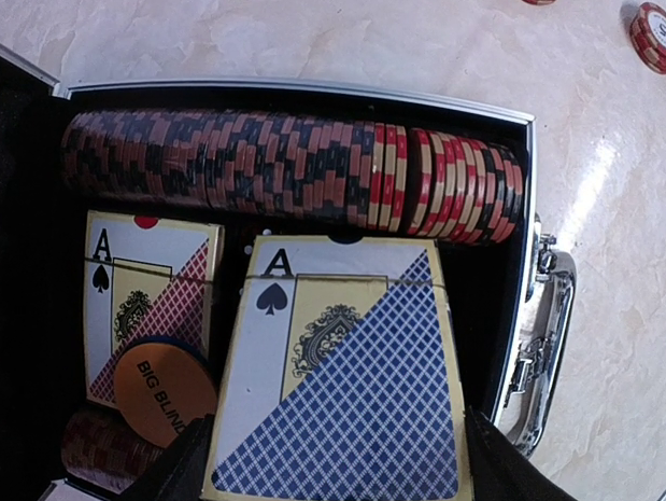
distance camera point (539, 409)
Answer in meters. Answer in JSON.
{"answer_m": 0.154}
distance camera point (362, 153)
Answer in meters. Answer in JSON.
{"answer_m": 0.119}
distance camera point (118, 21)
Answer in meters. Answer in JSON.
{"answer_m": 0.166}
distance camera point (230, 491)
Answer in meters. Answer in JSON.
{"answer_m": 0.061}
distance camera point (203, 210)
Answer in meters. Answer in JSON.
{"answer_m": 0.147}
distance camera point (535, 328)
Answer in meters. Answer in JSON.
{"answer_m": 0.160}
